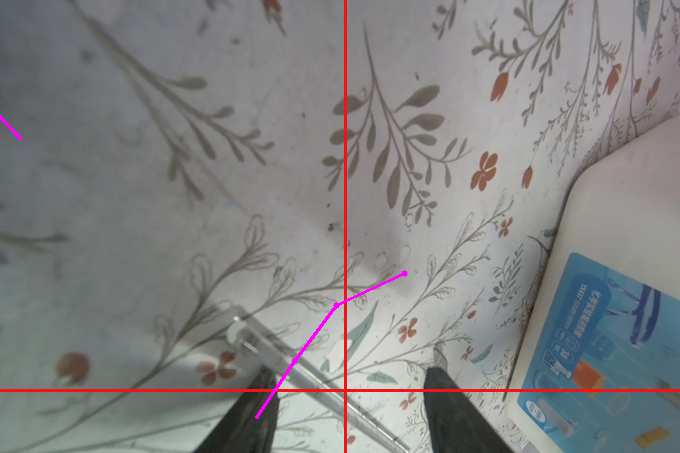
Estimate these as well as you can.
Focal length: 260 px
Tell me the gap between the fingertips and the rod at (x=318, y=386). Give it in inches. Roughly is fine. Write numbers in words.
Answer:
One inch
